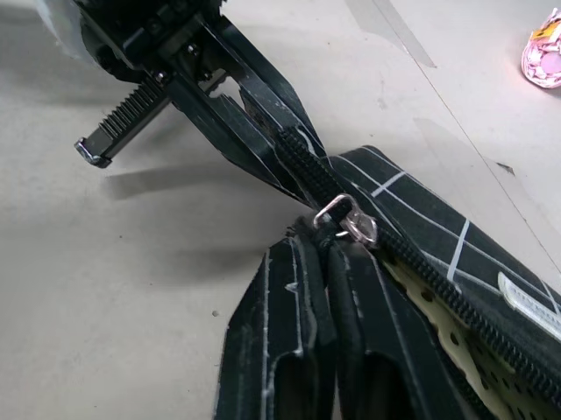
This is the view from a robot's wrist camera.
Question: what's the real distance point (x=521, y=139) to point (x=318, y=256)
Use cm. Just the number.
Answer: 27.2

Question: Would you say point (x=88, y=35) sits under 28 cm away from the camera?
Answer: yes

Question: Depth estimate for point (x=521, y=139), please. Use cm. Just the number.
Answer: 27.0

